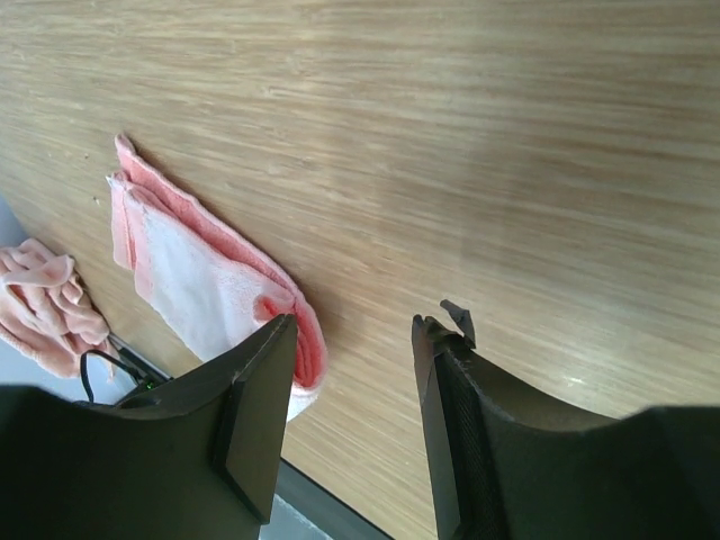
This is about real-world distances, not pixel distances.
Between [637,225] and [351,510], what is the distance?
384 millimetres

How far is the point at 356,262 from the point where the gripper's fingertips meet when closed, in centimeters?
5.7

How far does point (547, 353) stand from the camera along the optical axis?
0.163m

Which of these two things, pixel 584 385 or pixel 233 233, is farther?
pixel 233 233

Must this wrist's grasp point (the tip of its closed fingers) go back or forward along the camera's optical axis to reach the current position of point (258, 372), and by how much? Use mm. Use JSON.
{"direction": "back", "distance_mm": 53}

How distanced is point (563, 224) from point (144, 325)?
487 millimetres

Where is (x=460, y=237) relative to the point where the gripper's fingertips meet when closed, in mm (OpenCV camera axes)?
(38, -29, 8)

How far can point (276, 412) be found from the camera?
0.383 ft

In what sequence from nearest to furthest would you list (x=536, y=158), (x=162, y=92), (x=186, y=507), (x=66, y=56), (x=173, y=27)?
(x=186, y=507) → (x=536, y=158) → (x=173, y=27) → (x=162, y=92) → (x=66, y=56)

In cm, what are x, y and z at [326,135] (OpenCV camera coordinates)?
(-1.3, -5.2, 17.0)

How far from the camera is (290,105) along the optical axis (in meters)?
0.173

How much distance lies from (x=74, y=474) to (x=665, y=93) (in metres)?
0.127

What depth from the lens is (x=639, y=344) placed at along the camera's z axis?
137mm

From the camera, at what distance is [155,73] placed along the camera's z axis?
216 mm

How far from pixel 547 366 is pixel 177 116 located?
21.0 cm

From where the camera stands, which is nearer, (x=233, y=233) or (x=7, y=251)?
(x=233, y=233)

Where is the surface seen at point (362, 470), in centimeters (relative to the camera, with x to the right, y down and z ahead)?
(0.1, 15.5, 33.8)

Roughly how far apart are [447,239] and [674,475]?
0.132 meters

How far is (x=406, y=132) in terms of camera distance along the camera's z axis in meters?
0.147

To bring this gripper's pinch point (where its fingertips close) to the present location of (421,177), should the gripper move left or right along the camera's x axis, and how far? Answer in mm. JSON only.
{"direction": "right", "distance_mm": 24}

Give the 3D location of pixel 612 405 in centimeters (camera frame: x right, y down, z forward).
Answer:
(9.0, 4.9, 15.7)

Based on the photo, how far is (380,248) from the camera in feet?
0.612

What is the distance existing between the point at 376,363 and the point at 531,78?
0.542ft

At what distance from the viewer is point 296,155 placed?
7.36 inches

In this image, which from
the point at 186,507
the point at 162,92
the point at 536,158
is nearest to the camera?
the point at 186,507

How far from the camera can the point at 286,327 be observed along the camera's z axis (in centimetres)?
13.1

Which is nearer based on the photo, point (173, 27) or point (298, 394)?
point (173, 27)
